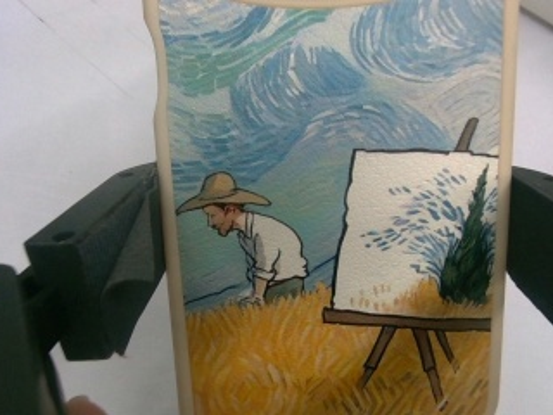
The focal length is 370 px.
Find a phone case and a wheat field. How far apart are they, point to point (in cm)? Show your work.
Phone case: pixel (334, 114), depth ≈ 8.0 cm
Wheat field: pixel (277, 360), depth ≈ 8.5 cm
Difference in the image plane ≈ 5.6 cm
Depth difference = 8.5 - 8.0 = 0.5 cm
Total distance = sqrt(difference in the image plane^2 + depth difference^2) = sqrt(5.6^2 + 0.5^2) = 5.6 cm
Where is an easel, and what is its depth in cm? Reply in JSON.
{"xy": [391, 324], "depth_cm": 8.4}
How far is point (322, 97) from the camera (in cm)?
7.9
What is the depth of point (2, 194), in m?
0.148
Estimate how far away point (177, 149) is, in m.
0.080
